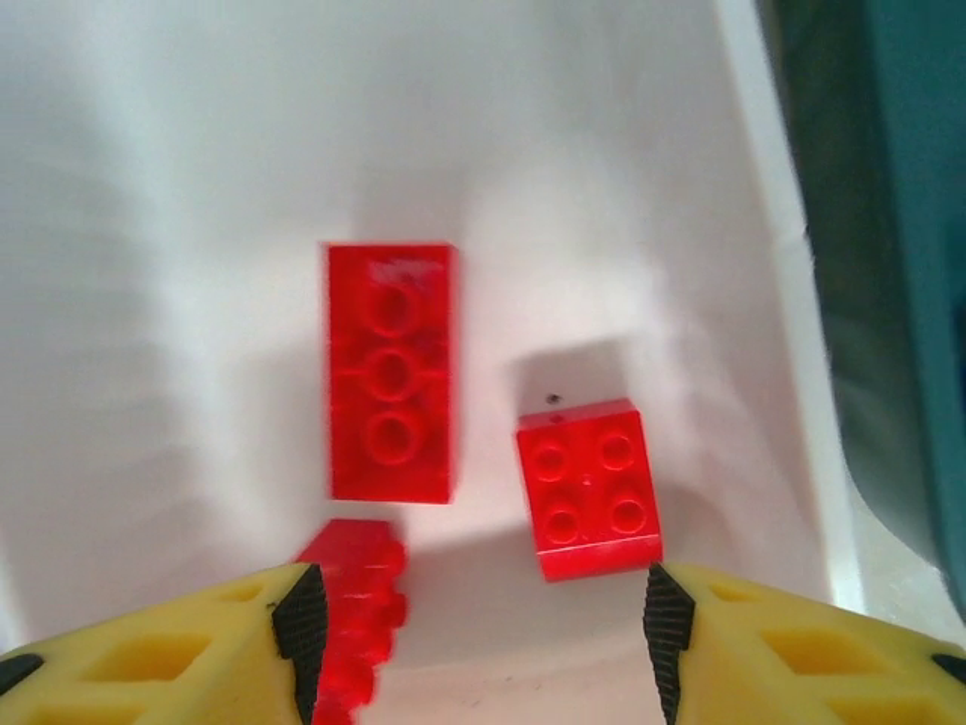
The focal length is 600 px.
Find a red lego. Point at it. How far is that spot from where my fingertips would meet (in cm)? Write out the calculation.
Where the fingertips would meet: pixel (487, 593), depth ≈ 9.3 cm
Red lego: pixel (584, 467), depth ≈ 14.7 cm
Forward = object depth − fingertip depth = 14.7 − 9.3 = 5.4 cm
Right of the fingertips ≈ 2.4 cm
Down from the fingertips ≈ -1.1 cm
Total distance = √(forward² + right² + down²) = √(5.4² + 2.4² + (-1.1)²) = 6.0 cm
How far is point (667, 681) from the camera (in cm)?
8.5
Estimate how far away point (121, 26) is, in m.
0.159
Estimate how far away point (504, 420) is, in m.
0.167
